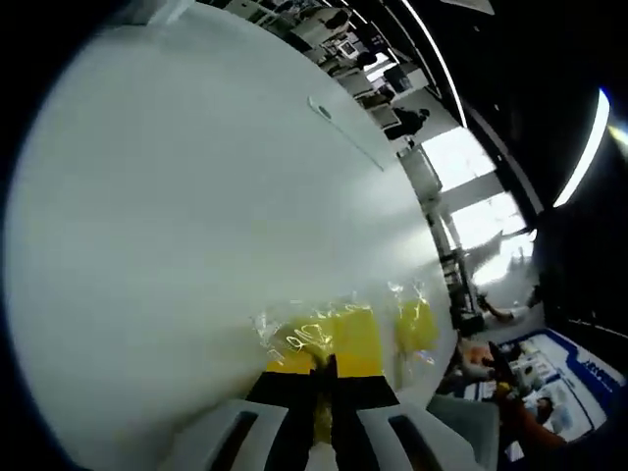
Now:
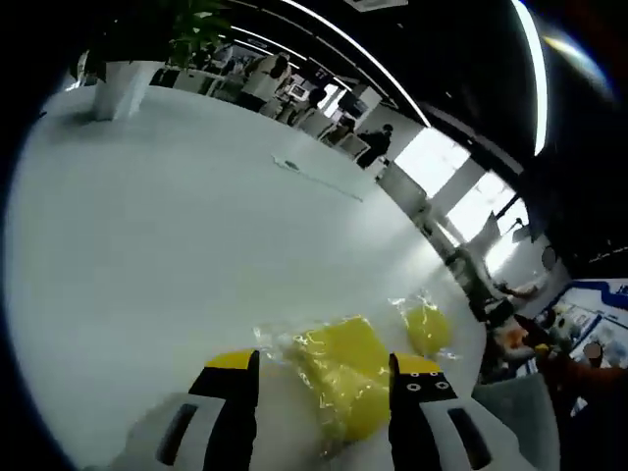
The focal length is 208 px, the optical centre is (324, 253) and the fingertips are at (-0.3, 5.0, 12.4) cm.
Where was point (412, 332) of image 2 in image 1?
[401, 325]
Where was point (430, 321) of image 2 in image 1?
[421, 319]
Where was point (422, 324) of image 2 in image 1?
[413, 320]
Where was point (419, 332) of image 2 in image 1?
[407, 326]
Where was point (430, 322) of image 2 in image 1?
[421, 320]
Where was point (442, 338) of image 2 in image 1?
[426, 339]
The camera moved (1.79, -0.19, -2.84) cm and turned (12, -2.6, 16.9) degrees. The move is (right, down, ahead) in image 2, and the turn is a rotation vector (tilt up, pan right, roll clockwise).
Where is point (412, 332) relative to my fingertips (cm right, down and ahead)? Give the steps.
Same point in image 1: (401, 325)
Lens distortion: too large to triangulate
Depth ≈ 25.7 cm
Right of the camera ≈ 12.3 cm
Down from the camera ≈ 10.9 cm
From the fingertips = (right, down, depth) - fingertips = (12.3, 10.9, 25.7) - (-0.3, 5.0, 12.4) = (12.6, 5.9, 13.3) cm
Between the fingers? no
